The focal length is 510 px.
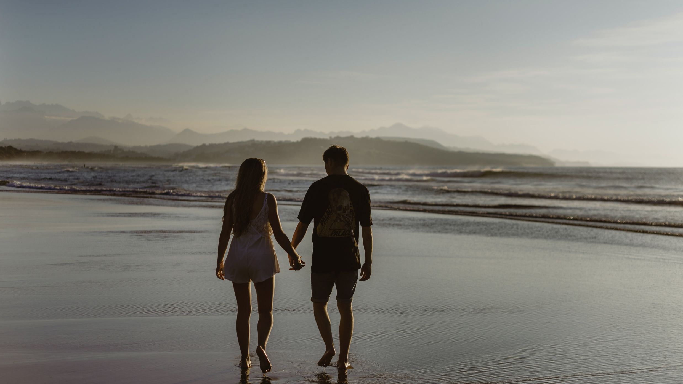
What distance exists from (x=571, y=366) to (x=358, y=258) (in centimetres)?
184

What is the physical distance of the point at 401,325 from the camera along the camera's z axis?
4969mm

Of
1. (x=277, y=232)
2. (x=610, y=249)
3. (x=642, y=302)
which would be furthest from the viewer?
(x=610, y=249)

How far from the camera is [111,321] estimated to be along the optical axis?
4867 millimetres

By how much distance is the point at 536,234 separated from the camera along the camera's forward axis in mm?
12227

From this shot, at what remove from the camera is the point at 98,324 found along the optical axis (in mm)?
4773

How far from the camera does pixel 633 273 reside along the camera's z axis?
25.2 feet

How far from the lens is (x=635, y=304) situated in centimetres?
586

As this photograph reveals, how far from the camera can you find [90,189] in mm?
26984

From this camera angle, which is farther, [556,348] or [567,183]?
[567,183]

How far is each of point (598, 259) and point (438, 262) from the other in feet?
9.87

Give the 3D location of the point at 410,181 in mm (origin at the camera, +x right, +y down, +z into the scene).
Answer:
(6781, -1071, 50469)

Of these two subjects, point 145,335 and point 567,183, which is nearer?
point 145,335

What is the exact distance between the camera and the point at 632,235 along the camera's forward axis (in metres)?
12.6

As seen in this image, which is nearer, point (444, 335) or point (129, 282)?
point (444, 335)

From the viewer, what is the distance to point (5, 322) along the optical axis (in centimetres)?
473

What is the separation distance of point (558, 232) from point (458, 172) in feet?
188

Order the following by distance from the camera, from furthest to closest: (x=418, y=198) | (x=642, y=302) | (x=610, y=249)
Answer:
(x=418, y=198) > (x=610, y=249) > (x=642, y=302)

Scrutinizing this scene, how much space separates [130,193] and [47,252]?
18373mm

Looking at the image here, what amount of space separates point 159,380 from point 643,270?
292 inches

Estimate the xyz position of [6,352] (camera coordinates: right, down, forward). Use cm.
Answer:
(-257, 124, 394)

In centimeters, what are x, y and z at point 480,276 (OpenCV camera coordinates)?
(197, 120, 728)

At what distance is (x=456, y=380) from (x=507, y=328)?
4.76ft
